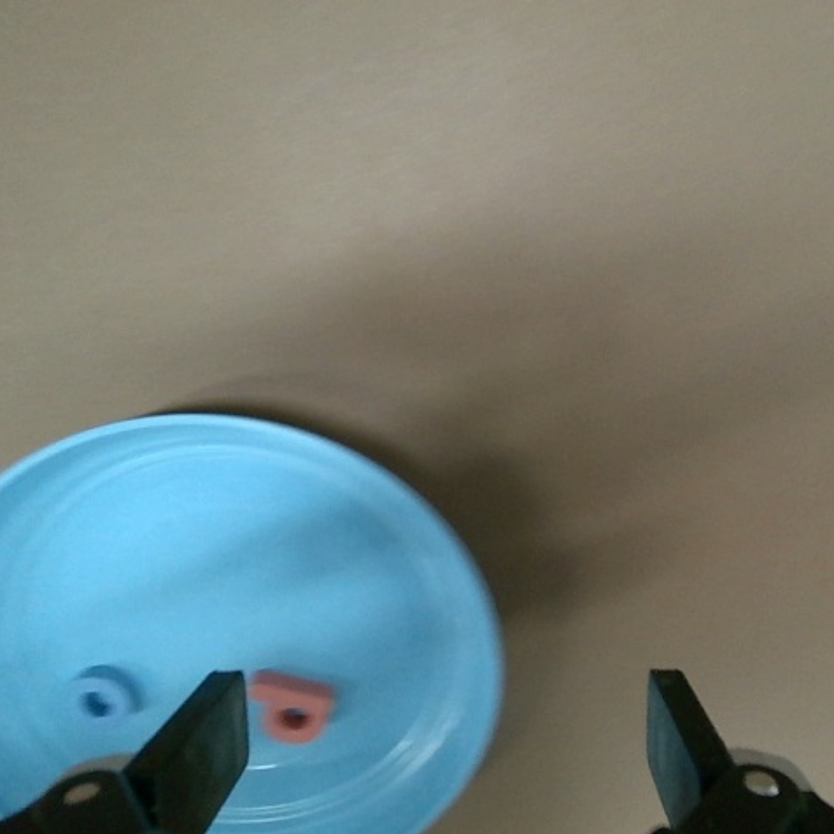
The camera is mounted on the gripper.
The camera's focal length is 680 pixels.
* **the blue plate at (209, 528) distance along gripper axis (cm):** 7.8
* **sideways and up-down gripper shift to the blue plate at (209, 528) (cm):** left: 9.0 and up: 2.0
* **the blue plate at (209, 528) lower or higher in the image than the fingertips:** higher
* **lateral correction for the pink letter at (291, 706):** left
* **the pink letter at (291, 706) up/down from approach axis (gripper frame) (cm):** down: 5.2
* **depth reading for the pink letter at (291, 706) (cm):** 25.8
